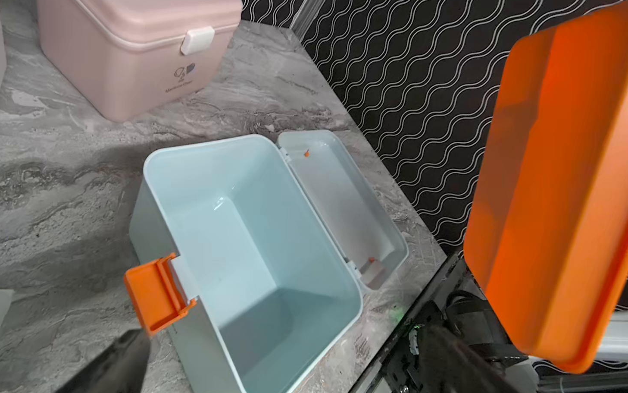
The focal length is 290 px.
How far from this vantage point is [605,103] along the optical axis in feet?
0.60

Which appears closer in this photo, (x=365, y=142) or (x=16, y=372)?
(x=16, y=372)

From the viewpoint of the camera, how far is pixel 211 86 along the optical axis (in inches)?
20.39

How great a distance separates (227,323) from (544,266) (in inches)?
11.96

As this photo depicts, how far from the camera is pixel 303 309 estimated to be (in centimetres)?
38.1

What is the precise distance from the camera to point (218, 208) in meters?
0.41

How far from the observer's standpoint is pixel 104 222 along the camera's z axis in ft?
1.01

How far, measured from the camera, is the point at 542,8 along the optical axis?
53.9 centimetres

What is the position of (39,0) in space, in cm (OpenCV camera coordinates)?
(-31.3, -20.9, 29.4)

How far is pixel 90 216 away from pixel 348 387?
0.38 metres

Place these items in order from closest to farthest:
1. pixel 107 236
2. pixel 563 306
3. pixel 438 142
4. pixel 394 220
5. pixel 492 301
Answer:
pixel 563 306 → pixel 492 301 → pixel 107 236 → pixel 394 220 → pixel 438 142

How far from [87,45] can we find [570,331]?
1.608ft

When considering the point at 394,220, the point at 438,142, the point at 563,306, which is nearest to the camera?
the point at 563,306

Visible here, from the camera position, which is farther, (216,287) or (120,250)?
(216,287)

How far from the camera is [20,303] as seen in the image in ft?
0.78

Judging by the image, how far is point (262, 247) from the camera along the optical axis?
0.41 m

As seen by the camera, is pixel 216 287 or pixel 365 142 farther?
pixel 365 142

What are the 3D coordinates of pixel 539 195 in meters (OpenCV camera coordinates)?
(0.160, -0.001, 0.223)

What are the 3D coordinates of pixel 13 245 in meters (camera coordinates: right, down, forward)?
(-0.285, 0.044, 0.251)

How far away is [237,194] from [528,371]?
436mm

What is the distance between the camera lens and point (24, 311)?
237 millimetres

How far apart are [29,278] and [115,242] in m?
0.07

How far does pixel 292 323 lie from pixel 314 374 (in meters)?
0.06
